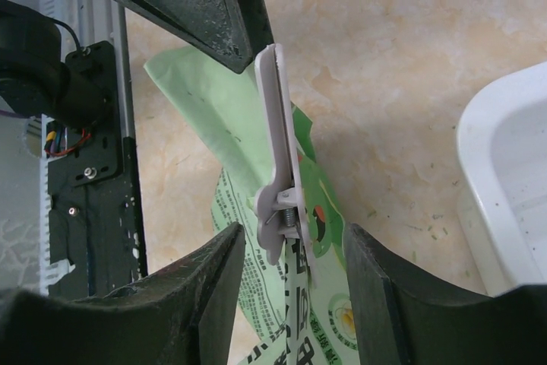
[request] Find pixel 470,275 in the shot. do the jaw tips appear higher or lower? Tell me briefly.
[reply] The jaw tips are higher in the shot.
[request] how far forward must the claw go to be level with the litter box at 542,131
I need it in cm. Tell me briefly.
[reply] Looks like 9.3 cm.
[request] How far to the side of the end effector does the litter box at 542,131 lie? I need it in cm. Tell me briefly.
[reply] For the litter box at 542,131: 16.9 cm right.
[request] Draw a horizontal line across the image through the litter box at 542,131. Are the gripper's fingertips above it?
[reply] No.
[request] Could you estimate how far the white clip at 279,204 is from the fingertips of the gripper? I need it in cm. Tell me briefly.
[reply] roughly 1.6 cm
